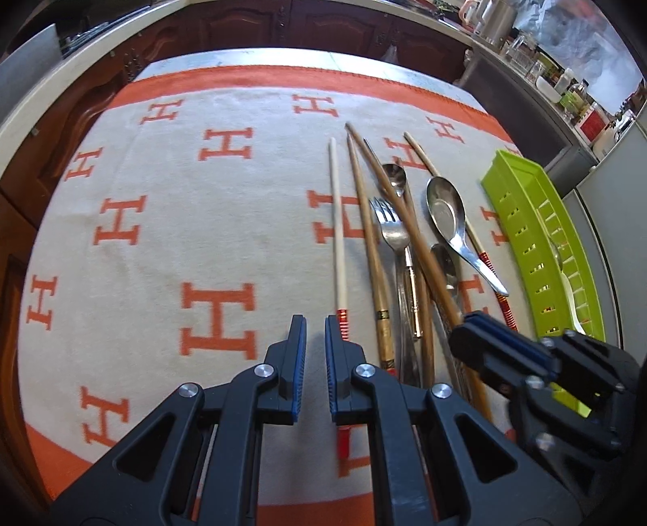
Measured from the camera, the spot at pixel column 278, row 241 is 16cm away.
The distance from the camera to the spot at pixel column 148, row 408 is 10cm.
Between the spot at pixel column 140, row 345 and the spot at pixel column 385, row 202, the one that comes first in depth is the spot at pixel column 140, row 345.
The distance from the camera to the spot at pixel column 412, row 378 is 13cm.
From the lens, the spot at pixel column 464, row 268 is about 18cm away.
